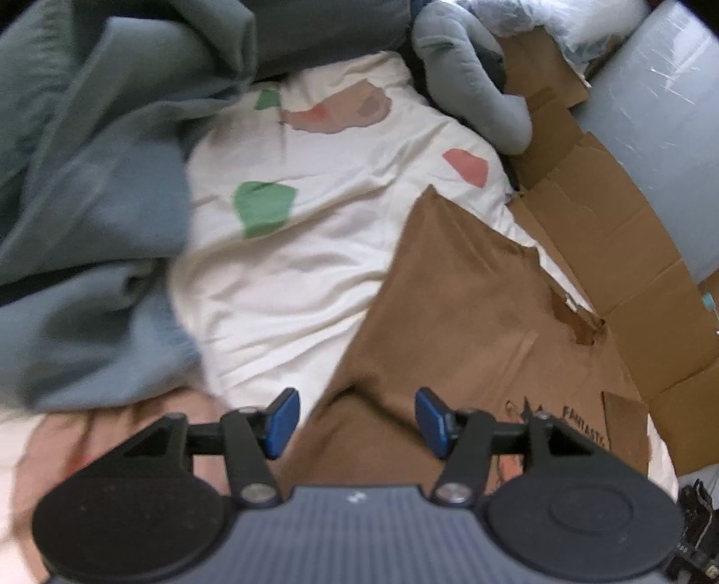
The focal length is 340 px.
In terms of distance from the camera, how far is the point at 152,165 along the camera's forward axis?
16.2 centimetres

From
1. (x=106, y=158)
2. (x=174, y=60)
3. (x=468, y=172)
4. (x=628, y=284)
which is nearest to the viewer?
(x=106, y=158)

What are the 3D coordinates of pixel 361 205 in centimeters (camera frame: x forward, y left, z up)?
(29.4, -0.4, 9.8)

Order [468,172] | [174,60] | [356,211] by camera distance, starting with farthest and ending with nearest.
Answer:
[468,172] > [356,211] > [174,60]

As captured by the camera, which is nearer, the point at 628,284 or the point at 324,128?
the point at 324,128

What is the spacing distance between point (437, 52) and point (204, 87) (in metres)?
0.306

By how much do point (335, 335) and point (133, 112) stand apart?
0.201m

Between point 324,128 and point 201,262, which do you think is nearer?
point 201,262

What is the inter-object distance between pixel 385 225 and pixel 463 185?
140mm

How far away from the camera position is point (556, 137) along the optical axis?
47.9cm

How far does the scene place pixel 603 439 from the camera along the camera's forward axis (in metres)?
0.296

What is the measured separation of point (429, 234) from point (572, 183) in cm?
42.8

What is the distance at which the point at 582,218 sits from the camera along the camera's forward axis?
503 mm

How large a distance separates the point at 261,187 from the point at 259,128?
10.7 cm

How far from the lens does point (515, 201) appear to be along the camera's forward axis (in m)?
0.572

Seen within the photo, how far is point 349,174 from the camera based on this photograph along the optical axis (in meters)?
0.294

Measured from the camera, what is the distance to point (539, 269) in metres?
0.382

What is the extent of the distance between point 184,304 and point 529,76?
67.1cm

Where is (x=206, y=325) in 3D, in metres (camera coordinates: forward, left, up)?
(0.190, 0.093, -0.008)

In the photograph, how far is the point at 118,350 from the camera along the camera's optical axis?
0.149 metres

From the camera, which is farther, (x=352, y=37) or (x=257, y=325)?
(x=352, y=37)

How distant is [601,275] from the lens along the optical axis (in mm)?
500

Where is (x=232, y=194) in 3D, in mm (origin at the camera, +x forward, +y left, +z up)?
(220, 91, 87)
